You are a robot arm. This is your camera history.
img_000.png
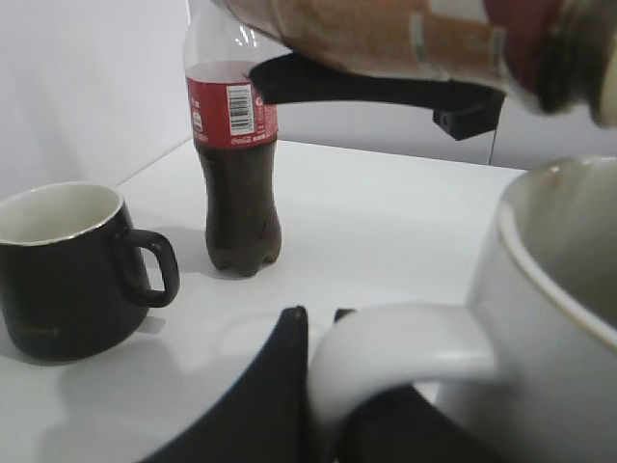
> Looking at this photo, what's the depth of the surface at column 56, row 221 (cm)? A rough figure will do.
33 centimeters
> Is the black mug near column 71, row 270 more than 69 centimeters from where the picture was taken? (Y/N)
N
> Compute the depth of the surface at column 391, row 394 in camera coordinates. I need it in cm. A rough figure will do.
8 centimeters
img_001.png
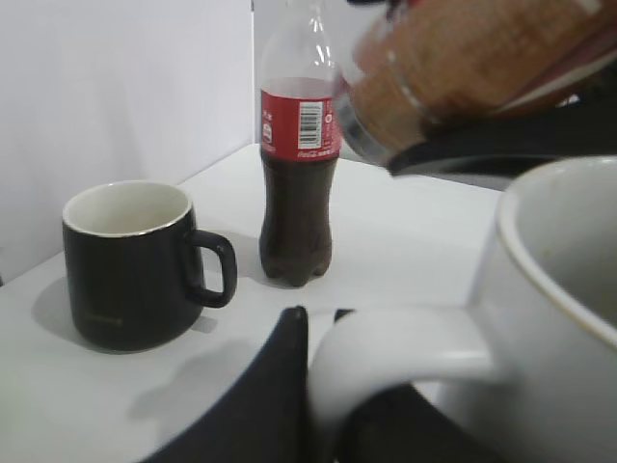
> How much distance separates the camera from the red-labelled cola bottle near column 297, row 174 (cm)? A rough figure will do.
35 centimeters
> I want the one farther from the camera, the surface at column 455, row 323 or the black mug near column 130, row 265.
the black mug near column 130, row 265
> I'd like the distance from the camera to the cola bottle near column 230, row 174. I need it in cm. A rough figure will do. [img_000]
35 centimeters
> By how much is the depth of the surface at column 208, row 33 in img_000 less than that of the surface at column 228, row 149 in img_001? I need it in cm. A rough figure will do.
33 centimeters
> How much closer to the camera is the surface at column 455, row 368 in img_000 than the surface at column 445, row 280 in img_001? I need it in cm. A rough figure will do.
34 centimeters
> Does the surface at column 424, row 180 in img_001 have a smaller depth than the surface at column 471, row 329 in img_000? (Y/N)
N
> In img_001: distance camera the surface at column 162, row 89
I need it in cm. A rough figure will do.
50 centimeters
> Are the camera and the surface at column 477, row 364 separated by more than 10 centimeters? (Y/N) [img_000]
N
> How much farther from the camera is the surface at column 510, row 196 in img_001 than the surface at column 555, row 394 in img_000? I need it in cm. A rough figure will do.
2 centimeters
